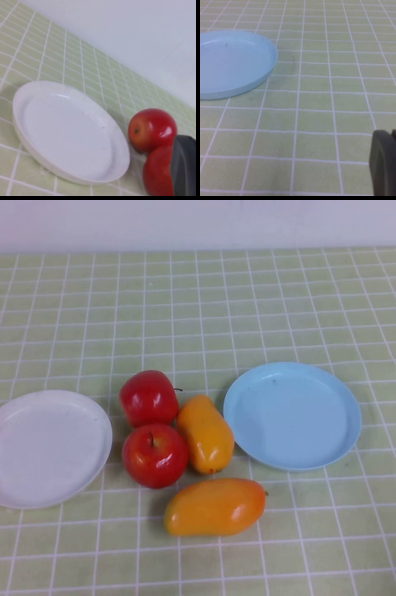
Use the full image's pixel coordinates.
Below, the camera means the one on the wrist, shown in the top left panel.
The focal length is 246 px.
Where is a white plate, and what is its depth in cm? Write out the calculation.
Location: (68, 131)
Opposite edges: (16, 91), (121, 175)
Size in pixels = sqrt((121 - 16)^2 + (175 - 91)^2) = 134 px
Actual size: about 17.7 cm
Depth = focal length * actual size / size in pixels = 246 * 17.7 / 134 = 32.5 cm
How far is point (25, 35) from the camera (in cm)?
53.2
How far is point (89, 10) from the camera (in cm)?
70.1
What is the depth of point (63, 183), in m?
0.281
